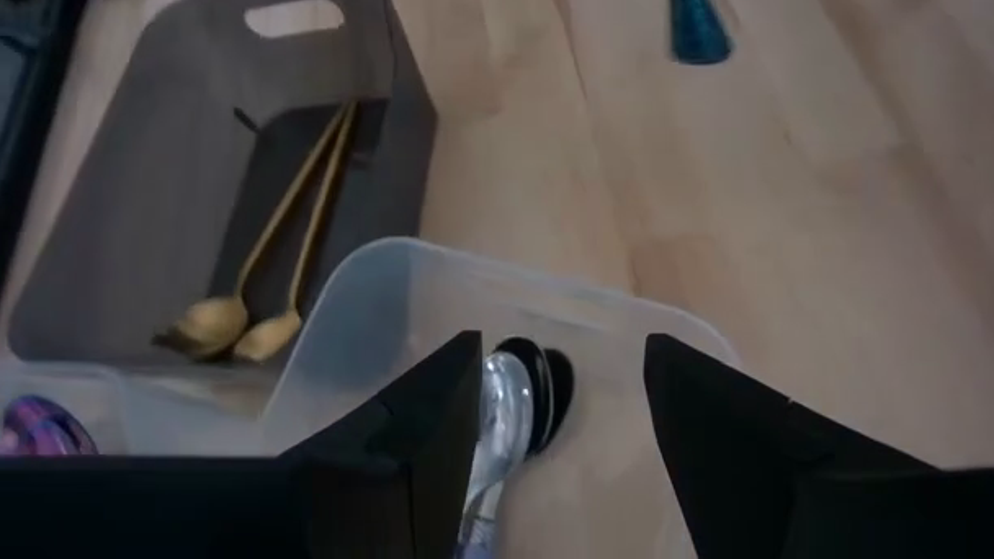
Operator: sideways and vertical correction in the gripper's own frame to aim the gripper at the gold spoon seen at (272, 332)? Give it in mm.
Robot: left: 137 millimetres, then down: 63 millimetres
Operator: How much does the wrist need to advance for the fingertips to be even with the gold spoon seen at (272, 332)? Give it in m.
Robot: about 0.139 metres
